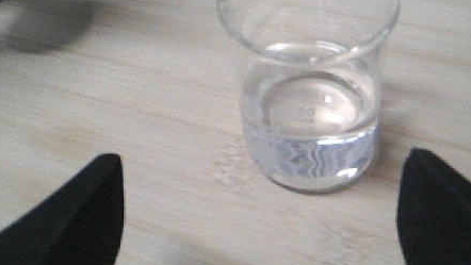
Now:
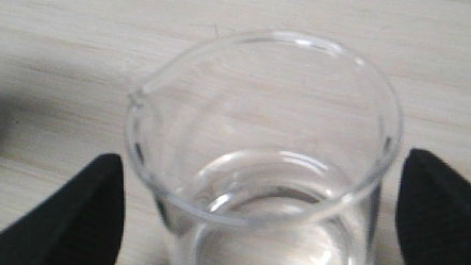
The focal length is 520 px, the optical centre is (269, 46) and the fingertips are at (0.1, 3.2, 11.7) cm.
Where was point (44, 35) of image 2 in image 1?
out of view
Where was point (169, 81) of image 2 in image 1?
out of view
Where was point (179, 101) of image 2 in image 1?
[246, 1]
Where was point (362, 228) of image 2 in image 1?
[371, 92]
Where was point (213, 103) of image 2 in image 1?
[267, 5]
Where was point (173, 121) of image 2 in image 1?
[242, 17]
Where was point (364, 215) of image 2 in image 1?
[372, 83]
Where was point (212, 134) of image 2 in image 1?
[268, 26]
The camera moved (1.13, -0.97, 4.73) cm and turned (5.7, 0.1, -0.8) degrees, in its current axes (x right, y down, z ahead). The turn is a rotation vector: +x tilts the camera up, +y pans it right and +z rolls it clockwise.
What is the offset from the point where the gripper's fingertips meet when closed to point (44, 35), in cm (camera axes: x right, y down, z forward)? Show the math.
Same point in image 1: out of view, so can't triangulate
Depth by eye ≈ 22.7 cm
Right of the camera = (x - centre x) · depth / focal length = (44 - 269) · 22.7 / 520 = -9.8 cm
Down from the camera = (y - centre y) · depth / focal length = (35 - 46) · 22.7 / 520 = -0.5 cm
From the fingertips = (right, down, depth) - fingertips = (-9.8, -0.5, 22.7) - (0.1, 3.2, 11.7) = (-9.9, -3.7, 11.0) cm
If I closed now, would that point be between the fingertips? no
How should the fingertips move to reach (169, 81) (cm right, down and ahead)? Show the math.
Same point in image 1: out of view, so can't triangulate
Depth by eye ≈ 10.5 cm
Right of the camera = (x - centre x) · depth / focal length = (169 - 269) · 10.5 / 520 = -2.0 cm
Down from the camera = (y - centre y) · depth / focal length = (81 - 46) · 10.5 / 520 = 0.7 cm
From the fingertips = (right, down, depth) - fingertips = (-2.0, 0.7, 10.5) - (0.1, 3.2, 11.7) = (-2.1, -2.5, -1.2) cm
If I closed now, would that point be between the fingertips? no
